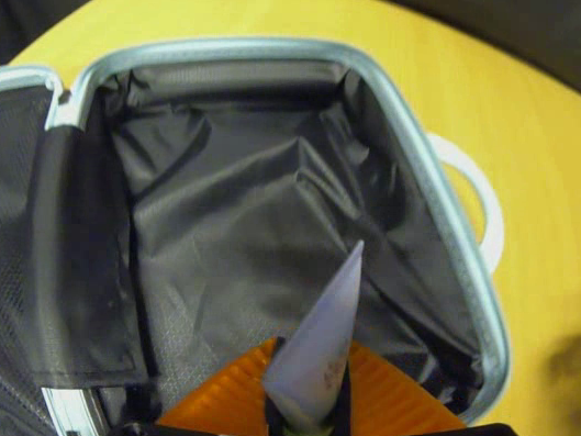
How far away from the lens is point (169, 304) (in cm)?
20.4

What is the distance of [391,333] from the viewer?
211 mm

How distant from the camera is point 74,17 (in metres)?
0.340

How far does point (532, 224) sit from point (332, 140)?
236 mm

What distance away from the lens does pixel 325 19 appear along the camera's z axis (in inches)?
15.68

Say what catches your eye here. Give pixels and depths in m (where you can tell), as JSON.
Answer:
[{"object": "pale tube", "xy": [319, 341]}, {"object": "suitcase", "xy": [459, 243], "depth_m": 0.194}]

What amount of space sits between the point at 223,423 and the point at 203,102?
0.247 meters

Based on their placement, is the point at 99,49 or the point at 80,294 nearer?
the point at 80,294

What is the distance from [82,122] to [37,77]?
84 millimetres

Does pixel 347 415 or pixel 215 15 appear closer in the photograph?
pixel 347 415

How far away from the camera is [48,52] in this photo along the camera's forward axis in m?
0.306

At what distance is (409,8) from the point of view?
467 millimetres

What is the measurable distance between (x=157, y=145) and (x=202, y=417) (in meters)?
0.220

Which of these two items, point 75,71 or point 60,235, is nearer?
point 60,235

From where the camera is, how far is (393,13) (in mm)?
445

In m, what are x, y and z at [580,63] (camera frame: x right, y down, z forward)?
(0.534, -0.324, 0.423)

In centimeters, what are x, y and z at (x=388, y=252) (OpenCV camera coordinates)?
(6.6, 2.7, 23.0)

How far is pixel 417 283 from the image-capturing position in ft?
0.690
